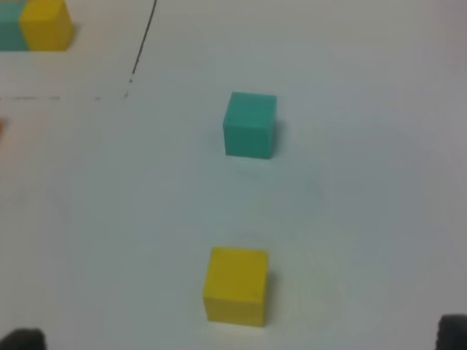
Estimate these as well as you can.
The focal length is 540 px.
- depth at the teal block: 40.6 cm.
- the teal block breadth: 3.9 cm.
